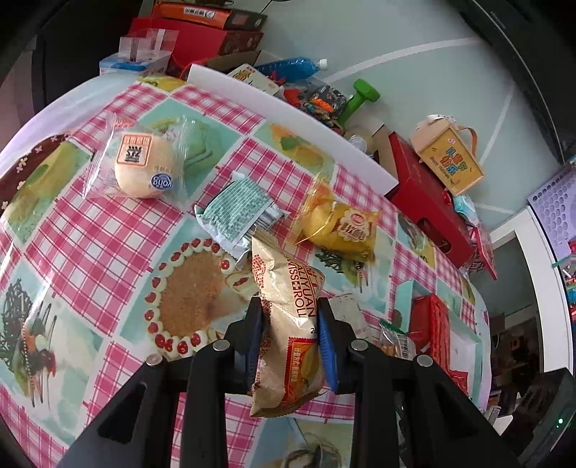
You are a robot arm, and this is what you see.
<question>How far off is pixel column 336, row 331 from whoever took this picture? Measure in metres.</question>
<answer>The camera is separated from pixel column 336, row 331 by 0.089 m.</answer>
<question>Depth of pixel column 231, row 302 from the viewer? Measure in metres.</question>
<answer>The distance between the camera and pixel column 231, row 302 comes out to 0.166 m.</answer>
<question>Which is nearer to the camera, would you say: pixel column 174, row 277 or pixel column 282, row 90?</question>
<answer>Of pixel column 174, row 277 and pixel column 282, row 90, the shallower in depth is pixel column 174, row 277.</answer>
